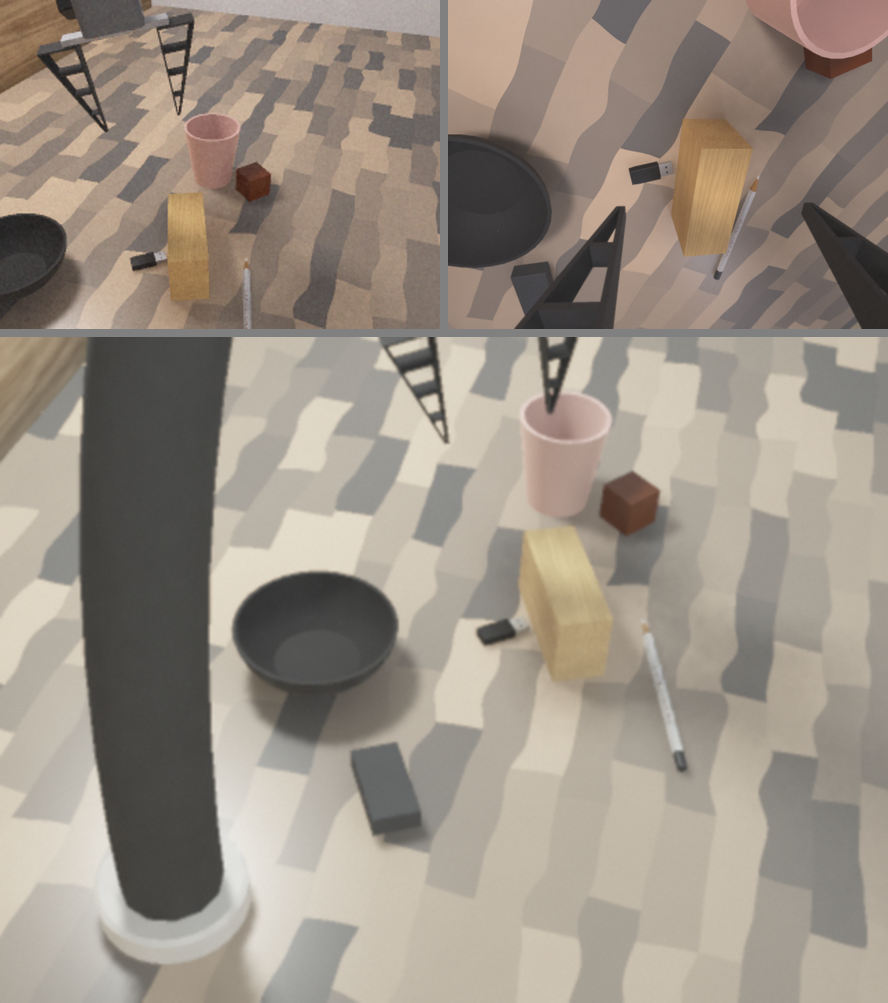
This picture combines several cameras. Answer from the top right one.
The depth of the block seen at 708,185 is 22.2 cm.
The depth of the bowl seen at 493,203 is 25.4 cm.
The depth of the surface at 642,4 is 20.4 cm.
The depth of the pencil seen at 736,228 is 31.9 cm.
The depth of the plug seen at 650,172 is 26.3 cm.
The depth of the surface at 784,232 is 34.7 cm.
